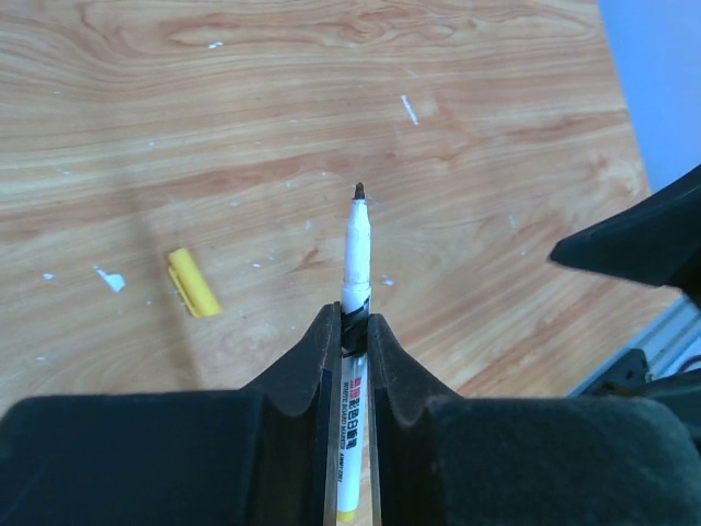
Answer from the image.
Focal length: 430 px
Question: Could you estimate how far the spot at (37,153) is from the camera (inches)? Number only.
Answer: 8.4

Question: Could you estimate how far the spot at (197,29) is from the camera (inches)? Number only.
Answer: 10.4

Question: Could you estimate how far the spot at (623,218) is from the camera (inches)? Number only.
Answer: 7.9

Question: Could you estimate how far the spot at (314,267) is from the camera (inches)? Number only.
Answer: 11.3

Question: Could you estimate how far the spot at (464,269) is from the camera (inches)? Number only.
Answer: 14.2

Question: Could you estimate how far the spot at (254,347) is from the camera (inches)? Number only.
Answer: 10.2

